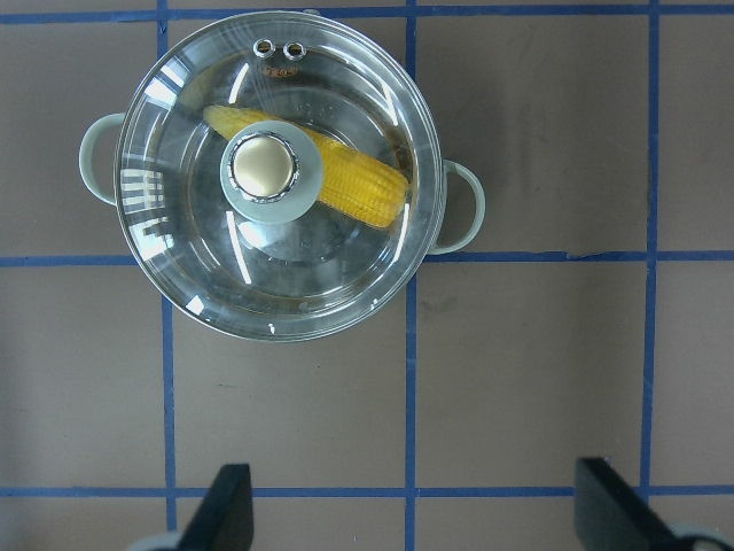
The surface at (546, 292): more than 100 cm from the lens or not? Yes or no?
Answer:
No.
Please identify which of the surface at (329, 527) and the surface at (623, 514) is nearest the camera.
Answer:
The surface at (623, 514).
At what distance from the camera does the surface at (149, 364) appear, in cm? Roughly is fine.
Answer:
About 53 cm.
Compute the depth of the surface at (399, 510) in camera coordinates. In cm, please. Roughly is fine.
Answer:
About 54 cm.
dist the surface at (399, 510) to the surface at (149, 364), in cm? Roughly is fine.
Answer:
About 29 cm.
